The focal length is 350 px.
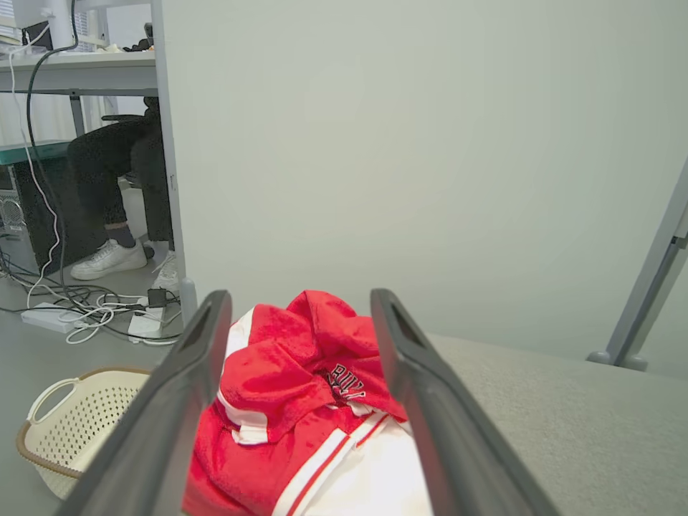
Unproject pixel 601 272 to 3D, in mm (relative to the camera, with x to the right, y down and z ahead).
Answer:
(479, 28, 690)

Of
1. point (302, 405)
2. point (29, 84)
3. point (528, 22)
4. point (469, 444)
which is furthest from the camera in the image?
point (29, 84)

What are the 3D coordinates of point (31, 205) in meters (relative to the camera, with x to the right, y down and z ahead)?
(-1.089, -0.188, 1.107)

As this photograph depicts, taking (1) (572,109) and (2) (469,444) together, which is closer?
(2) (469,444)

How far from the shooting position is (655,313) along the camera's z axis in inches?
27.75

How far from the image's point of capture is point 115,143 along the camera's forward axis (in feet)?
4.425

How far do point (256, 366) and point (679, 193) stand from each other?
0.756 metres

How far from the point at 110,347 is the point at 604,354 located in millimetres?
1266

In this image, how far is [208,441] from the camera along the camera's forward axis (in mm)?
246

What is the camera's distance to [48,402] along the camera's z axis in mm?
677

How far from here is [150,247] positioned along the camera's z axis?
1.645 metres

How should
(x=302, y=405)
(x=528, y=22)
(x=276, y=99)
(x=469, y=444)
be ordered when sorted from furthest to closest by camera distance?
(x=276, y=99), (x=528, y=22), (x=302, y=405), (x=469, y=444)

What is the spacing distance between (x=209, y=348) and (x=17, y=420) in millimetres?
1033

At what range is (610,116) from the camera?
2.003 feet

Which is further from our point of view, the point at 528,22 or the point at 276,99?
the point at 276,99

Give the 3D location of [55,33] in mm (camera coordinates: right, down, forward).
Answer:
(-726, -572, 811)

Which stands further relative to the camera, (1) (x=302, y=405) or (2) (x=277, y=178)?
(2) (x=277, y=178)

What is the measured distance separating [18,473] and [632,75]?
4.330 feet

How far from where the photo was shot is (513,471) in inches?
2.25

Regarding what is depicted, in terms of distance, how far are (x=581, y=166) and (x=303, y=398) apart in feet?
2.076

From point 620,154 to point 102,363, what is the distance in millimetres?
1279

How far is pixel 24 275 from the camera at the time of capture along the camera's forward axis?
1.216 meters

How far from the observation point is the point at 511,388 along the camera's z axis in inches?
15.74
